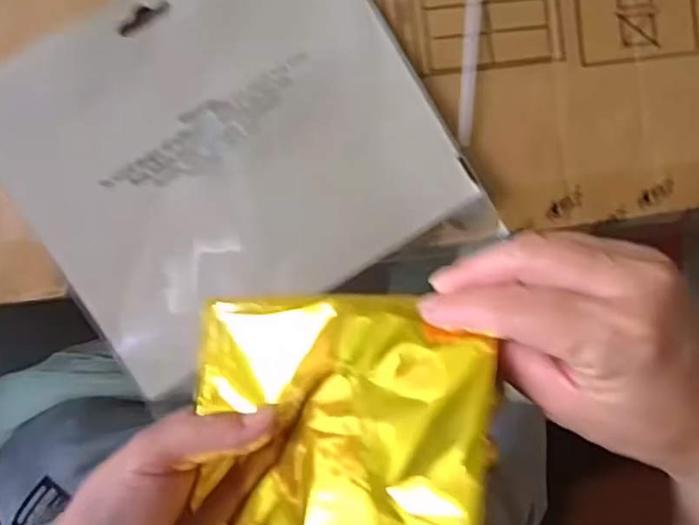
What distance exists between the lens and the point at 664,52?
1.186 feet

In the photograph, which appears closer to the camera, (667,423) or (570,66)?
(667,423)

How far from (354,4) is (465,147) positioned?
0.087 meters

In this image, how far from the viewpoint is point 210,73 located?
0.341m

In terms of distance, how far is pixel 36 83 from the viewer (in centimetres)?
33.3

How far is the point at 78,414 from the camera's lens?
495mm

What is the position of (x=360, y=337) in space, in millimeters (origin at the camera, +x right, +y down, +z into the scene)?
(5, 33, 285)

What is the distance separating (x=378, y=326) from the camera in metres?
0.284

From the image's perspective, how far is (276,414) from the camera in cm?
28.1

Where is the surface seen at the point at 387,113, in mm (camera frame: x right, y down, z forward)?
(20, -71, 342)

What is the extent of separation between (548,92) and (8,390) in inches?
18.09

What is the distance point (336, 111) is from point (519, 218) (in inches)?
4.26

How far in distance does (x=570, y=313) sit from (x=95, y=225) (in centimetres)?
22.4

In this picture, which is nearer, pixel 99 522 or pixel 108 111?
pixel 99 522

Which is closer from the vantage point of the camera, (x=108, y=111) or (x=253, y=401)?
(x=253, y=401)

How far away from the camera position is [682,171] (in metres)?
0.361

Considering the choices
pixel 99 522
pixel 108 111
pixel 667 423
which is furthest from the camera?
pixel 108 111

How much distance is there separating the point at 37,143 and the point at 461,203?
0.203m

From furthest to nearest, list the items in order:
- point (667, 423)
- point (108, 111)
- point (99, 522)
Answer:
point (108, 111) > point (99, 522) > point (667, 423)

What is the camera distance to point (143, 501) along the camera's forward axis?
273 millimetres

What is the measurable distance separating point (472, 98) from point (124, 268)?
19.2 cm

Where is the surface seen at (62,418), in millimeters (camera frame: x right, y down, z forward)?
(-211, 118, 492)

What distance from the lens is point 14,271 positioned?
1.077 ft
